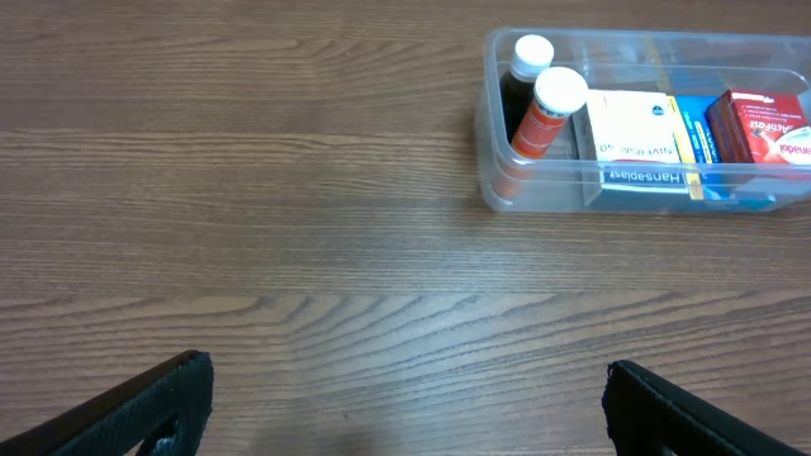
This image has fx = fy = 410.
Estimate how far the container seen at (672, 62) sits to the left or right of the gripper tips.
Right 238 millimetres
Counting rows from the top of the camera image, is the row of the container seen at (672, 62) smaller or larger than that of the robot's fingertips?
Smaller
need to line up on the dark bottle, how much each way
Right 94 millimetres and up 56 millimetres
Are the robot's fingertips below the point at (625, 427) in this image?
No
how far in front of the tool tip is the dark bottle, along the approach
Roughly 260 millimetres
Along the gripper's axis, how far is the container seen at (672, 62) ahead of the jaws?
Roughly 325 millimetres
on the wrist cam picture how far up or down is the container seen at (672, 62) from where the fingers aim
Up 45 millimetres
